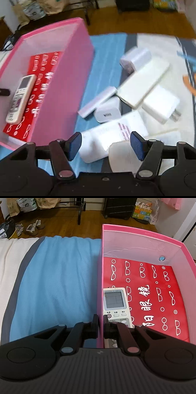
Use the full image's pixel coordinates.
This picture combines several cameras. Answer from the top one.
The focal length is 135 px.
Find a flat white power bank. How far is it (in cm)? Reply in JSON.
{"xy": [143, 83], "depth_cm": 25.5}
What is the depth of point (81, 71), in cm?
27.2
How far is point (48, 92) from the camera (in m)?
0.180
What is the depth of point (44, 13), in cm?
113.8
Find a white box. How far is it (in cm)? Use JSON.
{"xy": [112, 135], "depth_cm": 21.7}
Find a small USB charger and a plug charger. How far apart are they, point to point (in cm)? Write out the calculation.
Small USB charger: pixel (107, 112), depth ~ 22.2 cm
Plug charger: pixel (160, 105), depth ~ 21.6 cm
Difference in the image plane ~ 9.1 cm
Depth difference = 22.2 - 21.6 = 0.6 cm
Total distance = sqrt(difference in the image plane**2 + depth difference**2) = sqrt(9.1**2 + 0.6**2) = 9.1 cm
